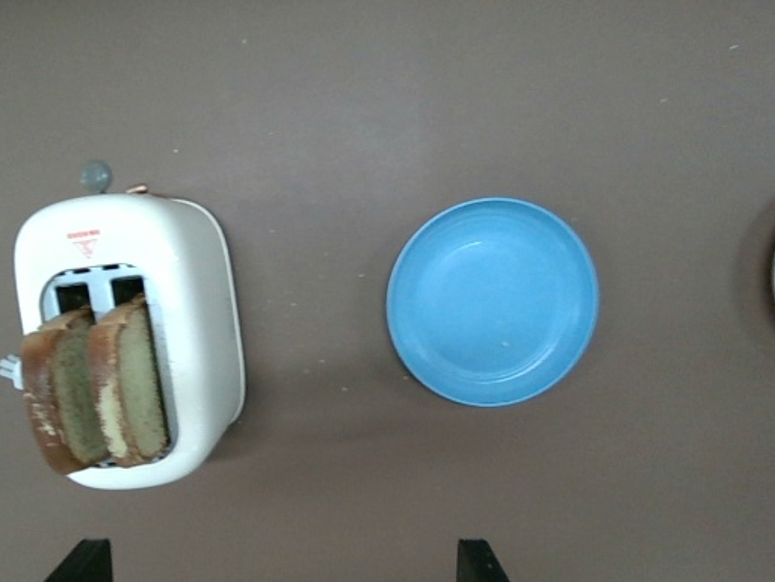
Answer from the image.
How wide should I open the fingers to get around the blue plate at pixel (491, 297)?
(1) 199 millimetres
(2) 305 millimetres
(1)
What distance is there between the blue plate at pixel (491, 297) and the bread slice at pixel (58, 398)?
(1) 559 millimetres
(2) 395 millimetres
(2)
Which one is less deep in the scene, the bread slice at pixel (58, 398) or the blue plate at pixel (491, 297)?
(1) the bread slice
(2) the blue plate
(1)
